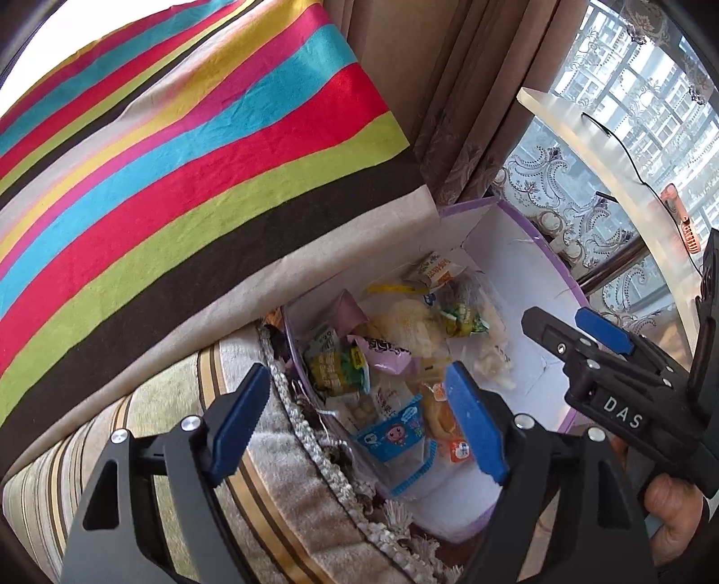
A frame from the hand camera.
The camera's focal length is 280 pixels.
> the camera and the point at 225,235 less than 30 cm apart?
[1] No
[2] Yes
[2] Yes
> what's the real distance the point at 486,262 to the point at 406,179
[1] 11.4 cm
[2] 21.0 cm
[2] 21.0 cm
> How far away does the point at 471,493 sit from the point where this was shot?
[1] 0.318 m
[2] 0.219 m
[2] 0.219 m
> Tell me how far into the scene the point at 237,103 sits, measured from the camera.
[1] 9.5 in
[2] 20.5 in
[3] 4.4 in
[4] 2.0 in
[1] 9.5 in
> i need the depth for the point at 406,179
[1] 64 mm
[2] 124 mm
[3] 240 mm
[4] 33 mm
[3] 240 mm
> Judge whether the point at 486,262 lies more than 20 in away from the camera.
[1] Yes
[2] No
[2] No
